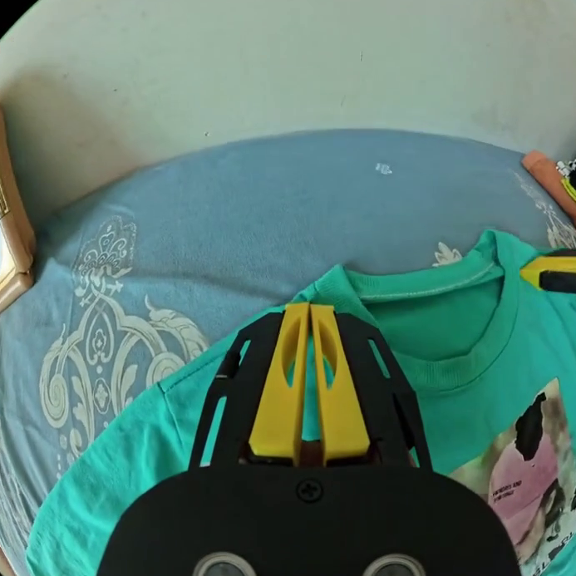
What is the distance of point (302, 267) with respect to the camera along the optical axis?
0.828 ft

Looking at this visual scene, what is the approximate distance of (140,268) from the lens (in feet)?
0.882

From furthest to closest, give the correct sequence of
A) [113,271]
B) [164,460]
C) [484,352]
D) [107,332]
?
[113,271] → [107,332] → [484,352] → [164,460]

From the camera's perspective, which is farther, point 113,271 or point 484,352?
point 113,271

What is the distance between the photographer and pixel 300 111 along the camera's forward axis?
0.389 metres

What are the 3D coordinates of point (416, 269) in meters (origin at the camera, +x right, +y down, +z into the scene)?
(0.147, -0.024, 0.245)

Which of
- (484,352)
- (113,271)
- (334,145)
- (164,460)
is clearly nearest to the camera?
(164,460)

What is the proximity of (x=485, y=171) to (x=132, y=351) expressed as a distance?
0.698 m

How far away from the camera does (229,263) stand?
0.854ft

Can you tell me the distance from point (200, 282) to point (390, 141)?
42.8 centimetres

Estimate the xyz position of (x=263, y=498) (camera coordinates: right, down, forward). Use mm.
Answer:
(-7, 49, 41)

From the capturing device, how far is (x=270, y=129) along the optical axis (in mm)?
406

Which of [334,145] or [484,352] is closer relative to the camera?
[484,352]

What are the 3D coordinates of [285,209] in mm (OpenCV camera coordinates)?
(-4, -101, 295)

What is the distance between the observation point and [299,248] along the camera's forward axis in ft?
0.867

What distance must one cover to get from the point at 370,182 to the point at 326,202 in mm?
86

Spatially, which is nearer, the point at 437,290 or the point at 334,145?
the point at 437,290

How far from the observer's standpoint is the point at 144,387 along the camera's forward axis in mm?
199

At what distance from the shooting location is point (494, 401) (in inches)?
6.38

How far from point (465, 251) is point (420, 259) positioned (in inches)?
3.30

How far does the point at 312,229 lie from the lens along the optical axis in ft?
0.909

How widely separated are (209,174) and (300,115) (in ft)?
0.712

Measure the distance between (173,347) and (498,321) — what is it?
0.364 m
